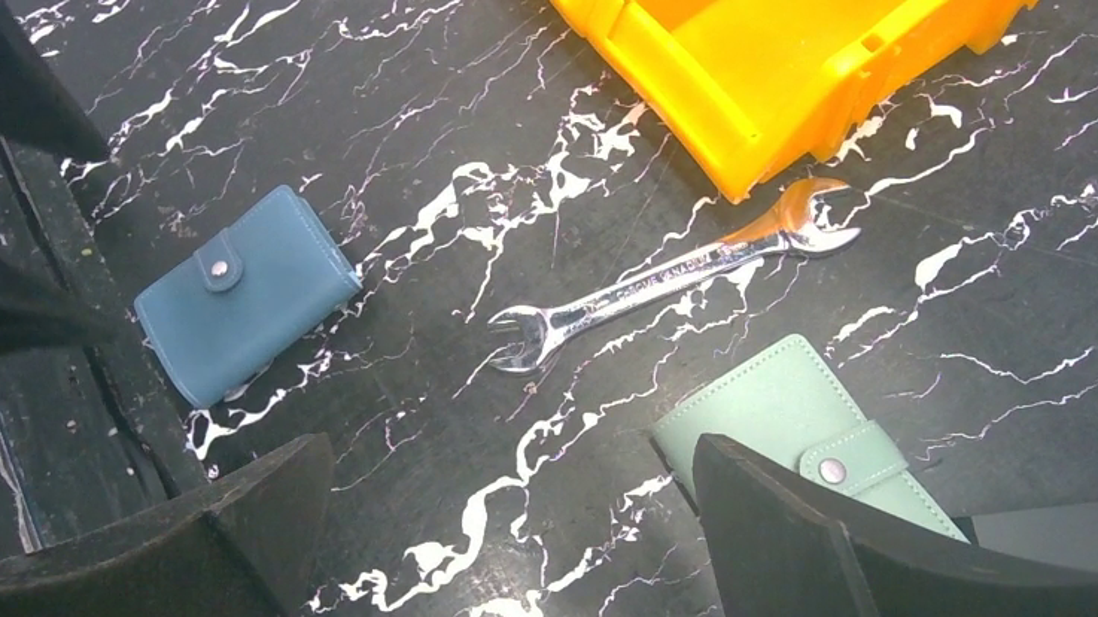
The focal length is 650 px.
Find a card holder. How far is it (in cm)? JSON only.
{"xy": [252, 291], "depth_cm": 32.8}
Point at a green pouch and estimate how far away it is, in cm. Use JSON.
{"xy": [779, 403], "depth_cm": 25.3}
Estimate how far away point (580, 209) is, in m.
0.328
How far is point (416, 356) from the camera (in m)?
0.326
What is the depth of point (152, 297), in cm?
33.8
